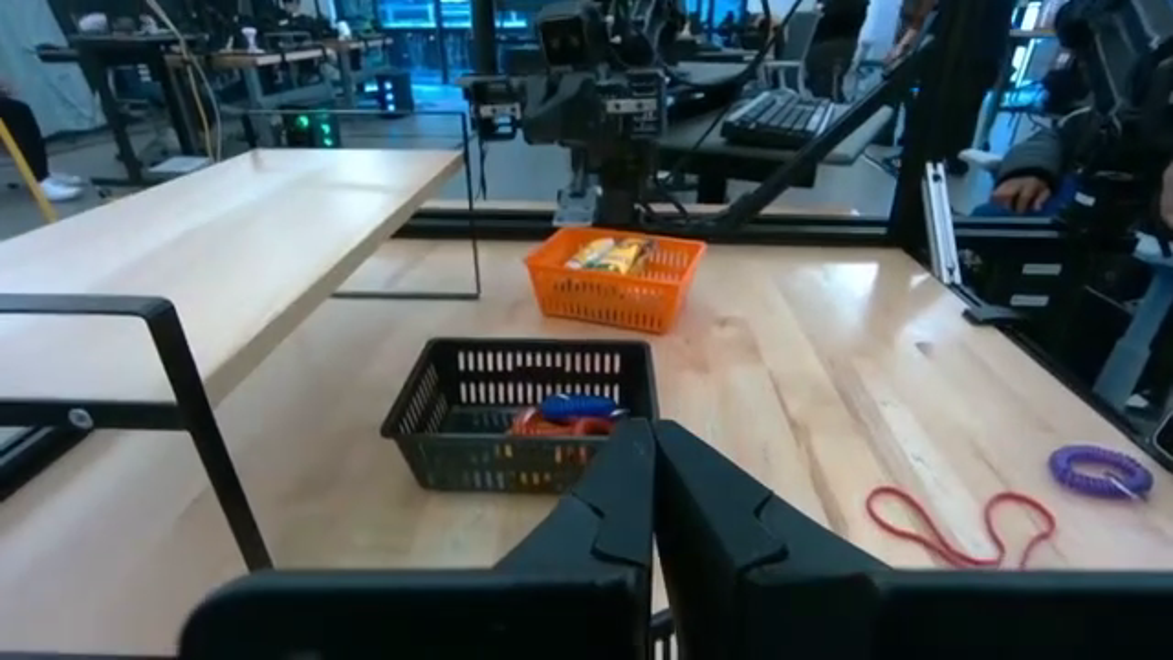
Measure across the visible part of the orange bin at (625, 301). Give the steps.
Actual size ≈ 14.9 cm
Edge pixels: (529, 267), (687, 288)
Size in pixels = √((687 − 529)² + (288 − 267)²) = 159 px
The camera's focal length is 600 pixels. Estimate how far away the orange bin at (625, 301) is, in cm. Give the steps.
Depth = focal length × actual size ÷ size in pixels = 600 × 14.9 ÷ 159 = 56.2 cm
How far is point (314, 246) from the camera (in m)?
0.328
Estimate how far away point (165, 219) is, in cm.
36.9
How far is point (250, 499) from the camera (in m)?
0.368
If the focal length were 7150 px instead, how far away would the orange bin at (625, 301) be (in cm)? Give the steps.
Depth = focal length × actual size ÷ size in pixels = 7150 × 14.9 ÷ 159 = 670.0 cm
